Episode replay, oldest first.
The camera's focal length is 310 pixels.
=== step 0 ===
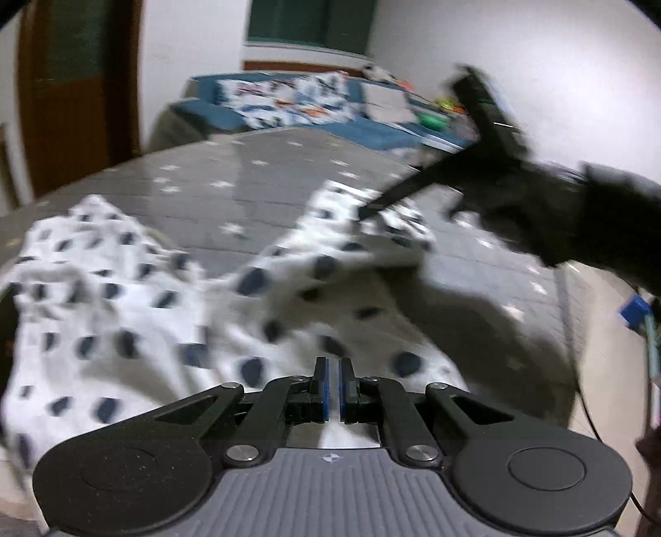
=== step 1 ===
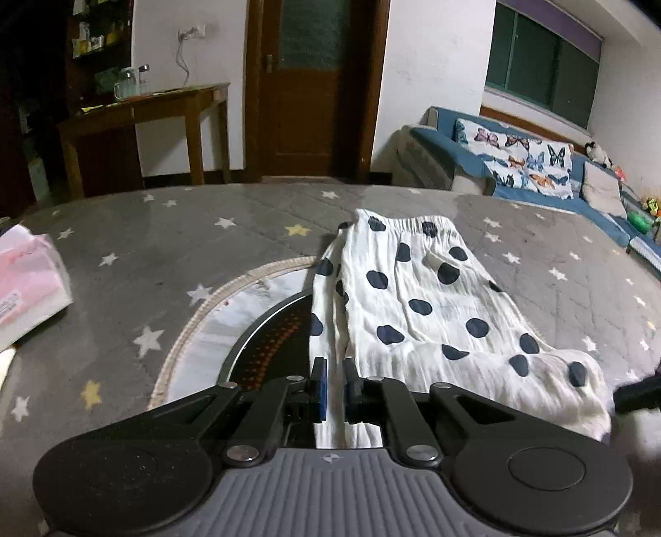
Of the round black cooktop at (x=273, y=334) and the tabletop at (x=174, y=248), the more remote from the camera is the tabletop.
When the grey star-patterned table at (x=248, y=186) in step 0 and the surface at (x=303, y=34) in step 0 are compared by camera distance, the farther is the surface at (x=303, y=34) in step 0.
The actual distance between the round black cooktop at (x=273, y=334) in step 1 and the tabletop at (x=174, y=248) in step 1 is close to 15.4 centimeters.
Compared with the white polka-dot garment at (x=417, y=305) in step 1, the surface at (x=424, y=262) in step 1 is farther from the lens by 4.0 centimeters.
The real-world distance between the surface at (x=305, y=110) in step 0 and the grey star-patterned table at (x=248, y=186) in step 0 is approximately 196.8 centimeters.
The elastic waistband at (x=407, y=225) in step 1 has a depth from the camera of 30.0 centimeters.
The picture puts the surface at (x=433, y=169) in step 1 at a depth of 139.9 centimeters.
